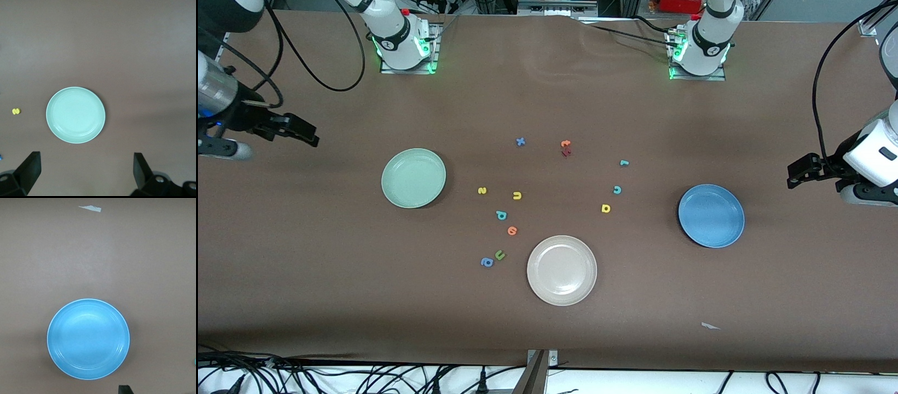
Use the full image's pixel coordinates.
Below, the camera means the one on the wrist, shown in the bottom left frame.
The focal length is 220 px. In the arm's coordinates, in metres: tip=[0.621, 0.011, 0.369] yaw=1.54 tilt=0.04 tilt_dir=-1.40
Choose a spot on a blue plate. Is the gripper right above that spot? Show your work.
Blue plate: pixel (88, 339)
Going straight down, the gripper lands at: (71, 318)
Offset right in the picture ≈ 0.042 m
Offset up in the picture ≈ -0.051 m
Picture right, in the arm's axes = (cos(yaw), sin(yaw)) = (cos(1.54), sin(1.54)) = (0.031, 1.000)
Picture up, in the arm's axes = (-sin(yaw), cos(yaw)) = (-1.000, 0.031)
Move = offset right × picture right + offset up × picture up = 0.042 × (0.031, 1.000) + (-0.051) × (-1.000, 0.031) = (0.052, 0.040) m
Goal = tip + move = (0.621, 0.011) + (0.052, 0.040) = (0.673, 0.051) m
Distance to move = √(0.052² + 0.040²) = 0.066 m
Lined up (within 0.02 m)? 0.066 ≥ 0.02, so no
